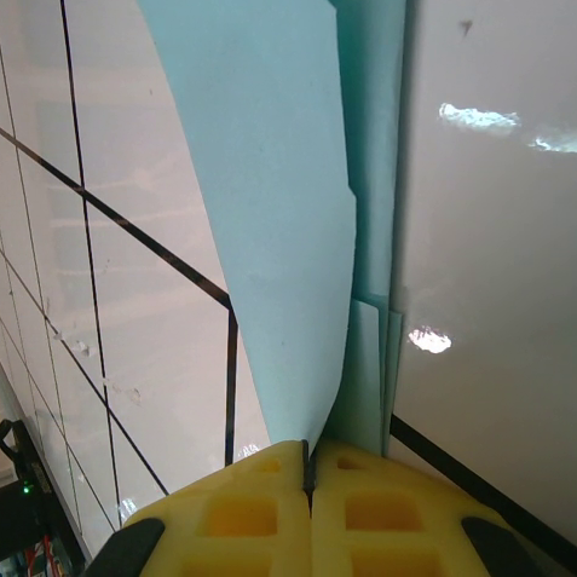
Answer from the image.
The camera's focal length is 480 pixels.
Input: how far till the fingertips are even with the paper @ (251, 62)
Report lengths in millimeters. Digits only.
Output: 17
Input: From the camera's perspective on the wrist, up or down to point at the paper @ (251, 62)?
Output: up
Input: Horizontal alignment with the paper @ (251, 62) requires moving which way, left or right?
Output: left
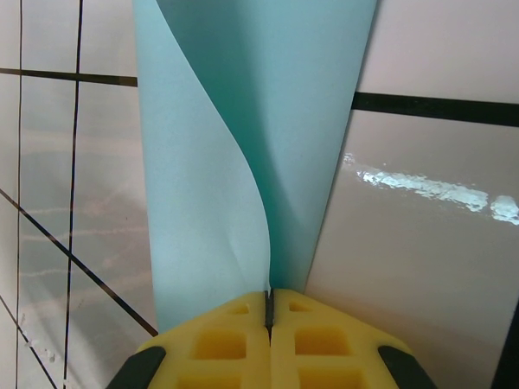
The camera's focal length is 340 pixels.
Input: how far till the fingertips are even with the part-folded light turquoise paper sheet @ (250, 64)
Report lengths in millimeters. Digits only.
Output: 29
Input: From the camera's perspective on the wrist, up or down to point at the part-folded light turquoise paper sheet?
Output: up
